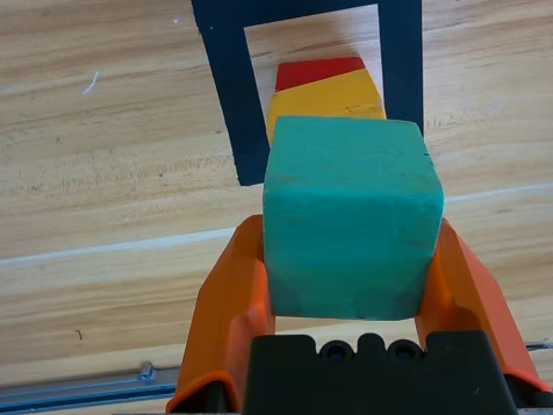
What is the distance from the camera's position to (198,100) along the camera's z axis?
23.1 cm

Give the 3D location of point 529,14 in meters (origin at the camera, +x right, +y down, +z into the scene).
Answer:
(0.117, -0.090, 0.202)

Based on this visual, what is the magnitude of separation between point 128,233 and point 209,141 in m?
0.080

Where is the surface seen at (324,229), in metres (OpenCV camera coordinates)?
(0.011, 0.005, 0.104)

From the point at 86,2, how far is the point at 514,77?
20.5 centimetres

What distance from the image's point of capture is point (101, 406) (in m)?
0.370

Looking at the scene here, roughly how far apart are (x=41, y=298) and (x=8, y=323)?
3.7 centimetres

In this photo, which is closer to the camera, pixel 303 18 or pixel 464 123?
pixel 303 18

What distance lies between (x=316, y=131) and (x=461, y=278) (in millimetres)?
51

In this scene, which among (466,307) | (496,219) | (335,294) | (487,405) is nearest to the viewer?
(487,405)

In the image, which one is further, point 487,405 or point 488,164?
point 488,164

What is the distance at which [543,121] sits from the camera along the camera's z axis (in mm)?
229

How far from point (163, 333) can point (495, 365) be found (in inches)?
11.18

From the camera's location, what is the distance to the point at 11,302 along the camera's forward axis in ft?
1.023

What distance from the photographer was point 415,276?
4.29 inches

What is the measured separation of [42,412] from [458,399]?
37.0cm

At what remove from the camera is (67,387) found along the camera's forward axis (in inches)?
13.72

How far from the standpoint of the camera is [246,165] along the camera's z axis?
0.821 feet

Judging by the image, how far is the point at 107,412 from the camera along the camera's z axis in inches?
14.77

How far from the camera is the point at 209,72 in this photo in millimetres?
223

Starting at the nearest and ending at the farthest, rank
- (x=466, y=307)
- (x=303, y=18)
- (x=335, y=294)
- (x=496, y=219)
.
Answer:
(x=466, y=307) → (x=335, y=294) → (x=303, y=18) → (x=496, y=219)

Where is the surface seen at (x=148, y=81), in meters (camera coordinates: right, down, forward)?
(-0.062, -0.061, 0.227)

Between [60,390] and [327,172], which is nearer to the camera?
[327,172]
